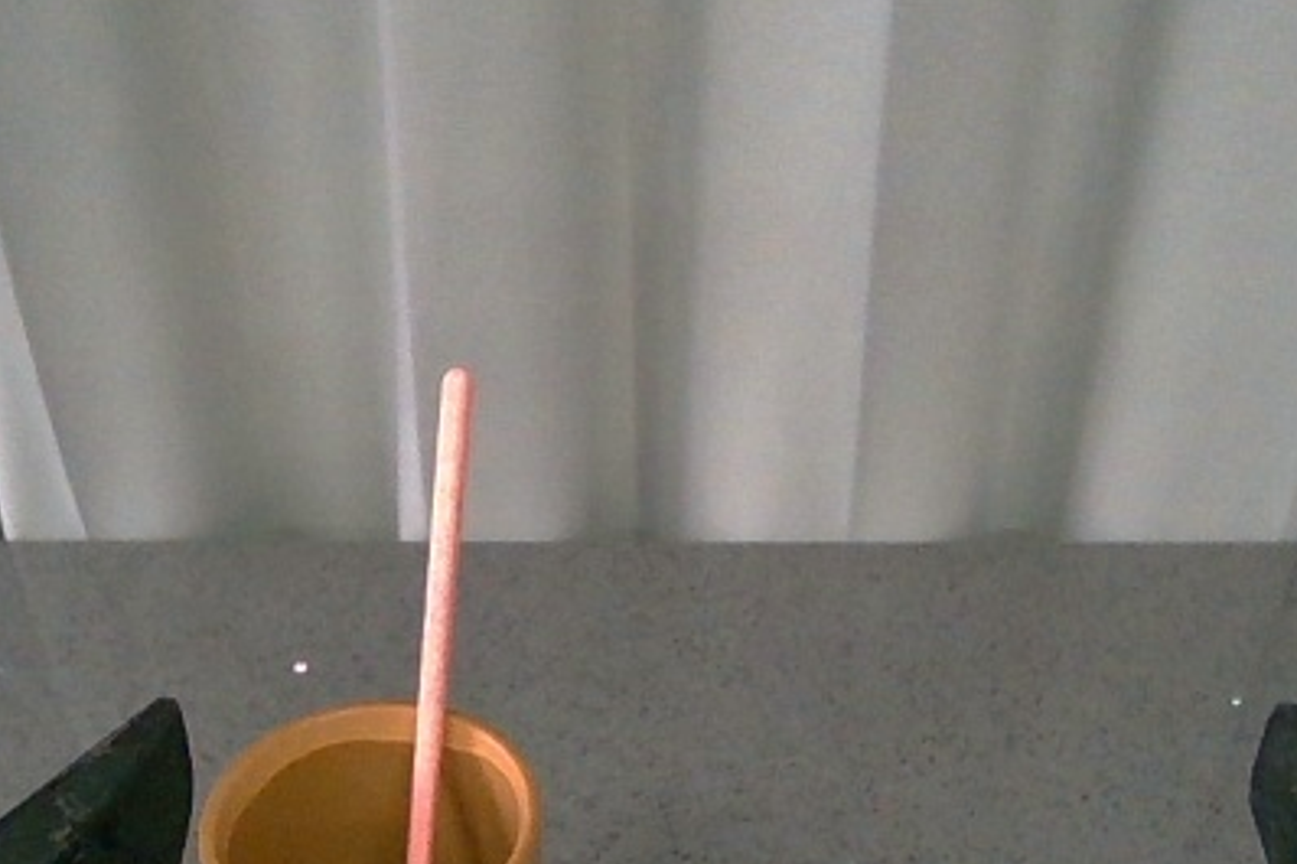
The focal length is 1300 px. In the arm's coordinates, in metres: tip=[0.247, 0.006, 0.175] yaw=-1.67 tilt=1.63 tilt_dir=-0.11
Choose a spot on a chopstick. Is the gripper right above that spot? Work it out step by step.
Chopstick: at (431, 630)
Where the gripper would land: below the picture
Error right in the picture ≈ -0.049 m
Error up in the picture ≈ 0.188 m
Picture right, in the arm's axes = (cos(yaw), sin(yaw)) = (cos(-1.67), sin(-1.67)) = (-0.099, -0.995)
Picture up, in the arm's axes = (-sin(yaw), cos(yaw)) = (0.995, -0.099)
Move = error right · picture right + error up · picture up = -0.049 · (-0.099, -0.995) + 0.188 · (0.995, -0.099) = (0.192, 0.030) m
Goal = tip + move = (0.247, 0.006) + (0.192, 0.030) = (0.439, 0.036) m
Distance to move = √(0.192² + 0.030²) = 0.194 m
Lined up (within 0.02 m)? 0.194 ≥ 0.02, so no
